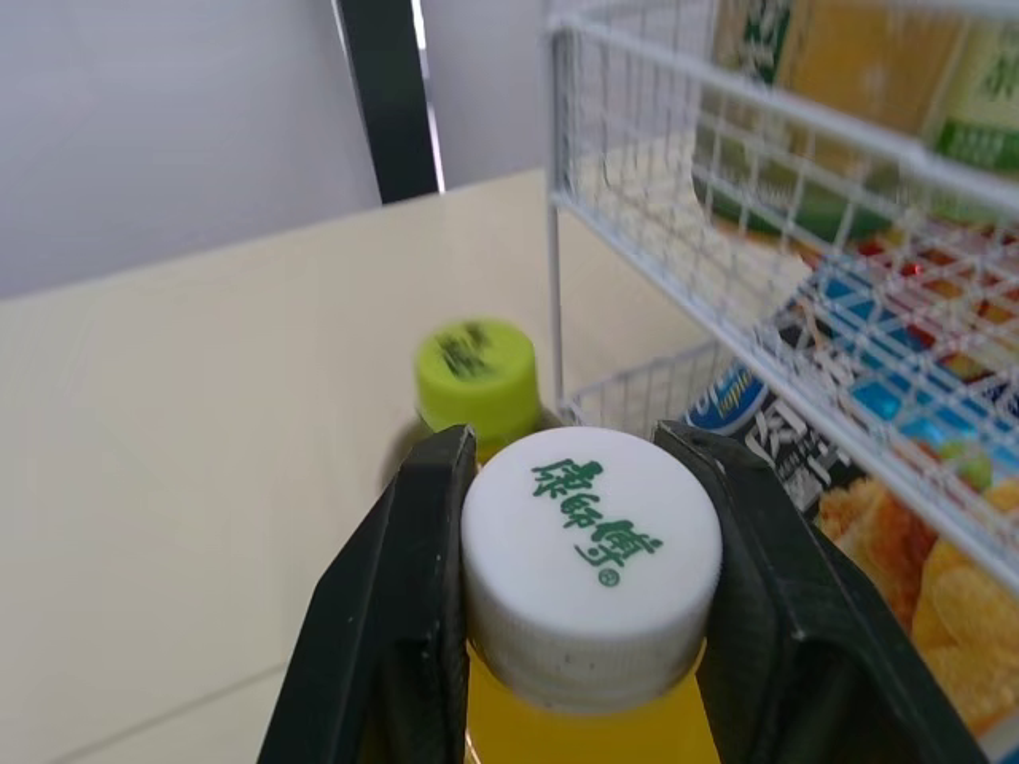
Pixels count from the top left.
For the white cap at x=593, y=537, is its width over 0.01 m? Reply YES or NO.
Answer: YES
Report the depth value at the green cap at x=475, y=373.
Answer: 0.148 m
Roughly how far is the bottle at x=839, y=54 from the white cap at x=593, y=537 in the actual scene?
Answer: 0.130 m
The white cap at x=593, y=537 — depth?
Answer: 0.072 m
